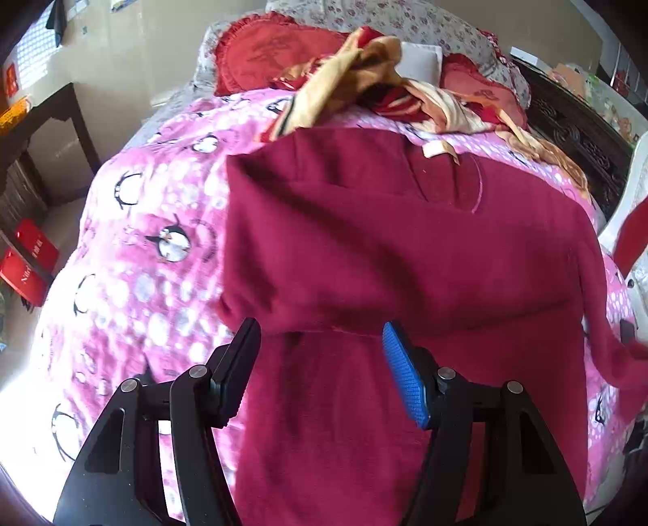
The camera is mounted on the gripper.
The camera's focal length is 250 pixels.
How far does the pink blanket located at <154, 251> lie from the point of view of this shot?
~187 millimeters
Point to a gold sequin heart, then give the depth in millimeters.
no gold sequin heart in view
